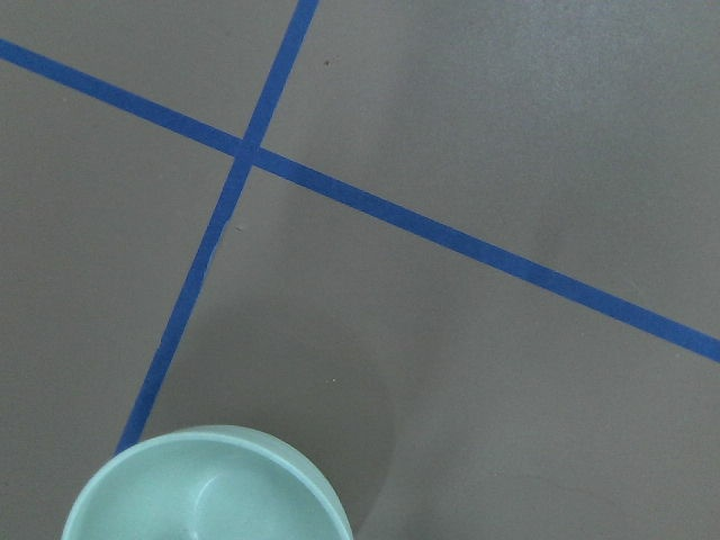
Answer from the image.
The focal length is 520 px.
* **estimated 3D distance, pixel column 240, row 228 to pixel column 309, row 116:** 0.07 m.
* **pixel column 502, row 420 distance from lens:** 0.26 m.
* **depth of pixel column 393, row 501:** 0.27 m.
